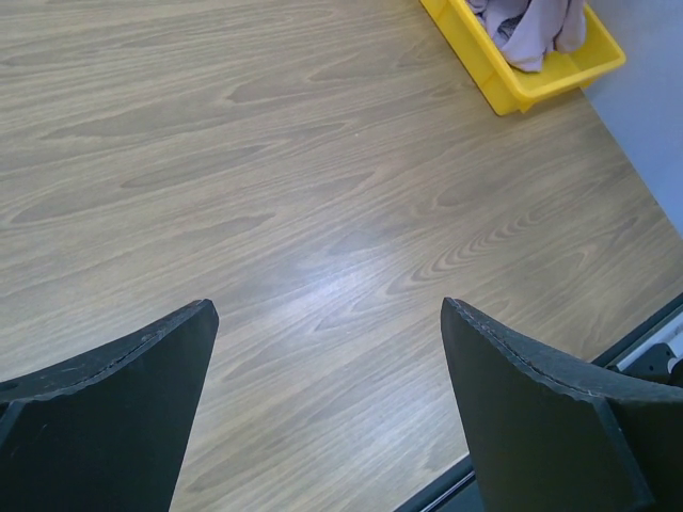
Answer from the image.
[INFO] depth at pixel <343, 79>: 53.4 centimeters.
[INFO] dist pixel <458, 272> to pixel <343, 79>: 28.5 centimeters.
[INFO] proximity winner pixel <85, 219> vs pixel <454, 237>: Pixel <85, 219>.
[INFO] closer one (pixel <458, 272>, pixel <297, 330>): Pixel <297, 330>.
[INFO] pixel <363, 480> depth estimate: 38.8 centimeters.
